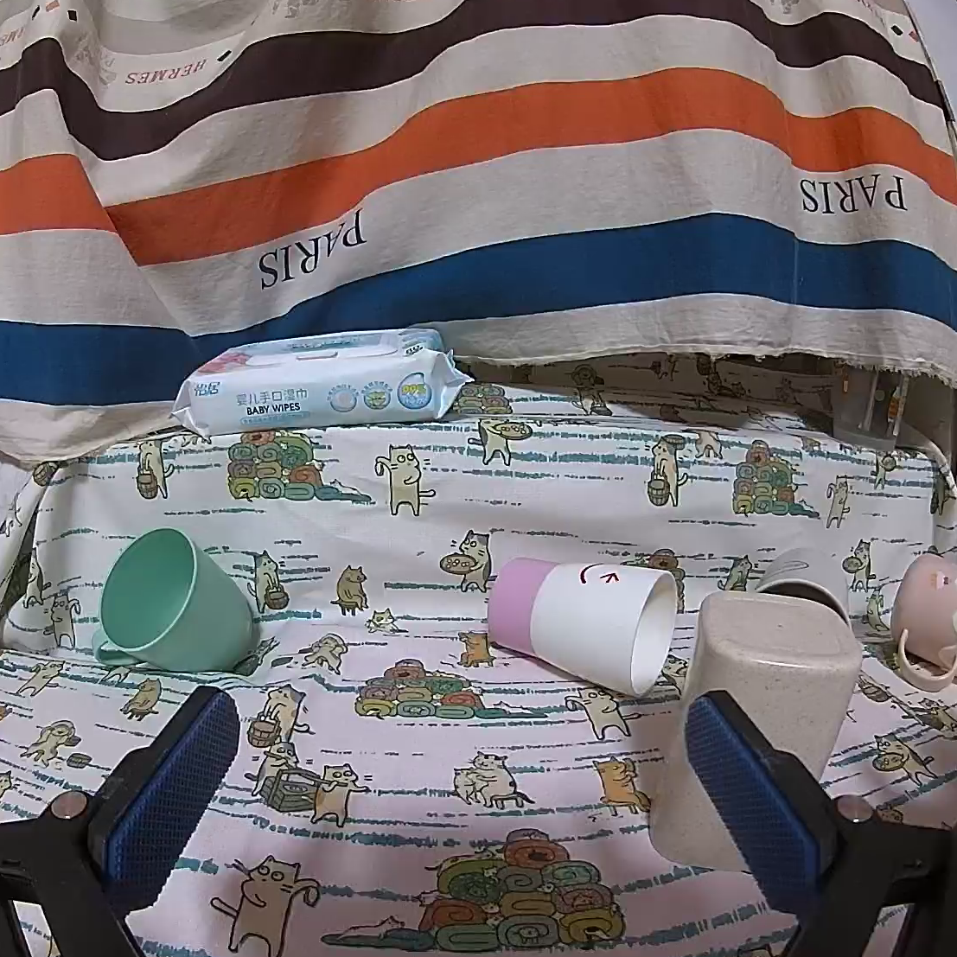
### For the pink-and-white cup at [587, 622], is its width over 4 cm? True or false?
true

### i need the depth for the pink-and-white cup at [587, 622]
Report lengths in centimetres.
Its depth is about 29.8 cm.

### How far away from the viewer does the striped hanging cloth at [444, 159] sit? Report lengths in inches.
14.1 in from the camera.

